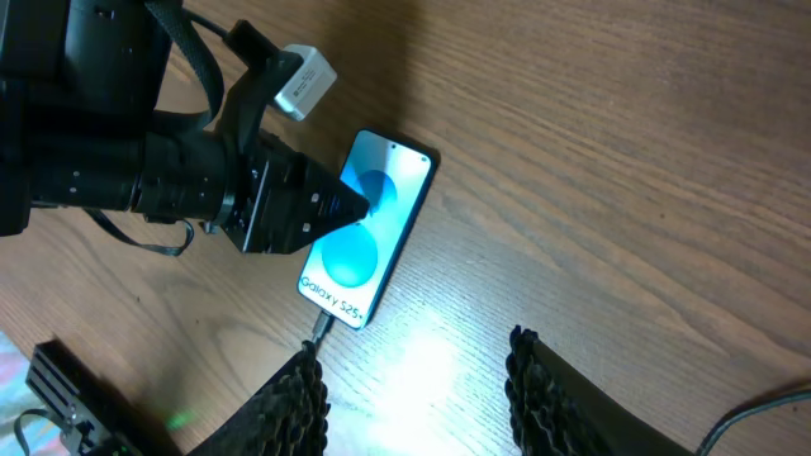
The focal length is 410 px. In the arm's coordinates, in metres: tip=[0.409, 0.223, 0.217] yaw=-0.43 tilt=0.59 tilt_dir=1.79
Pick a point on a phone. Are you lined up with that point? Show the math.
Phone: pixel (389, 166)
Going straight down, the gripper lands at: (517, 284)
Gap right in the image ≈ -0.098 m
Gap up in the image ≈ 0.091 m
Image right, in the arm's axes = (cos(yaw), sin(yaw)) = (cos(-0.43), sin(-0.43)) = (0.909, -0.417)
Image up, in the arm's axes = (-sin(yaw), cos(yaw)) = (0.417, 0.909)
Move = gap right * image right + gap up * image up = -0.098 * (0.909, -0.417) + 0.091 * (0.417, 0.909) = (-0.051, 0.124) m
Goal = tip + move = (0.409, 0.223) + (-0.051, 0.124) = (0.358, 0.347) m
Length of the move = sqrt((-0.051)^2 + 0.124^2) = 0.134 m
Lined up (within 0.02 m)? 0.134 >= 0.02, so no
